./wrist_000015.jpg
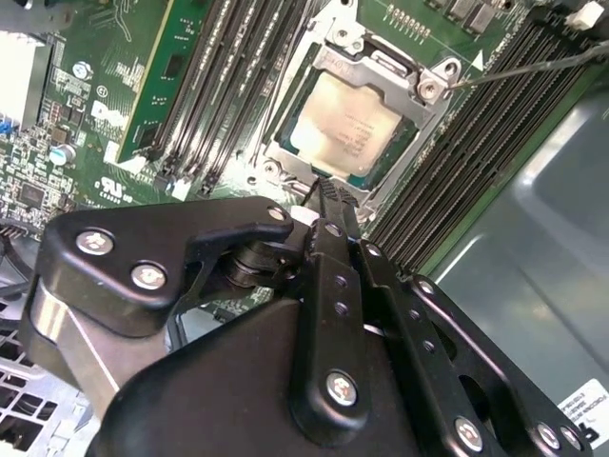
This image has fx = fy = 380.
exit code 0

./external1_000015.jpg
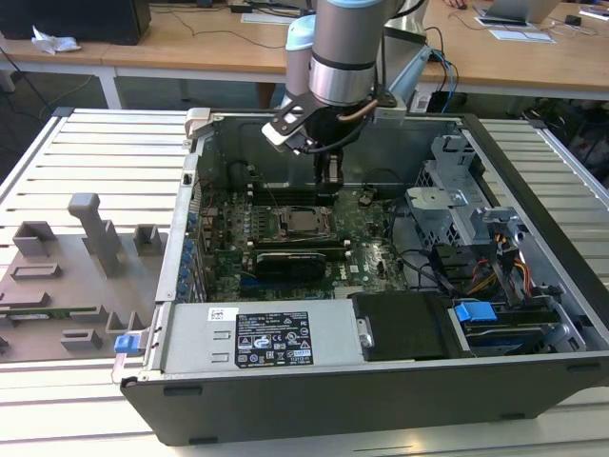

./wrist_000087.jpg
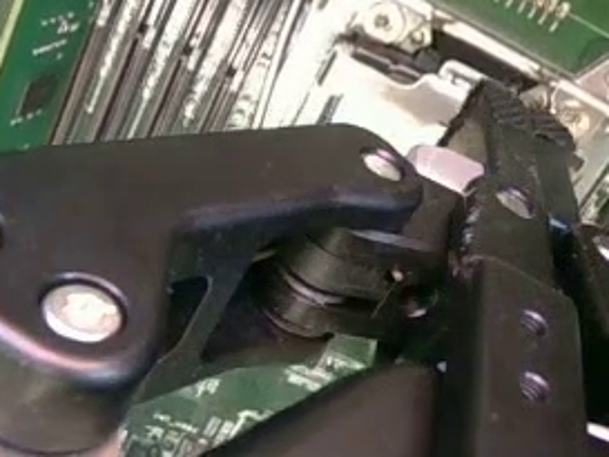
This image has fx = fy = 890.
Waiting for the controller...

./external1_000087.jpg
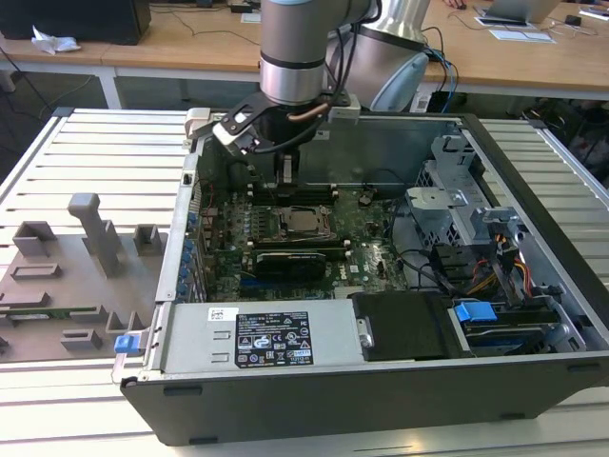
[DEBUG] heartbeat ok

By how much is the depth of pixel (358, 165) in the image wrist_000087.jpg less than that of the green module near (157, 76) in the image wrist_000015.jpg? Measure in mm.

40 millimeters.

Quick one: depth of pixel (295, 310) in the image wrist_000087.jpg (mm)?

110 millimeters.

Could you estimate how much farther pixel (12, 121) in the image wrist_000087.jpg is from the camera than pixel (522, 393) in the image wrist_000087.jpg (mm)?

108 millimeters.

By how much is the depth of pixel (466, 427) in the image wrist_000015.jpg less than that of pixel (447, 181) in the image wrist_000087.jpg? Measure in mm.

63 millimeters.

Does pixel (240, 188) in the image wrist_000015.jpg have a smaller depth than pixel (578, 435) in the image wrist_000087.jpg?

No.

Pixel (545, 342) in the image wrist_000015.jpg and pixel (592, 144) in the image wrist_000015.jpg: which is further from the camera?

Pixel (592, 144) in the image wrist_000015.jpg.

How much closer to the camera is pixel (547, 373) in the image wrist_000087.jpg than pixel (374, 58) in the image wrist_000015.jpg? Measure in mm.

77 millimeters.

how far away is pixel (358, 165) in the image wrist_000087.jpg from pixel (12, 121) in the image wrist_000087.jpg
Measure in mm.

102 millimeters.

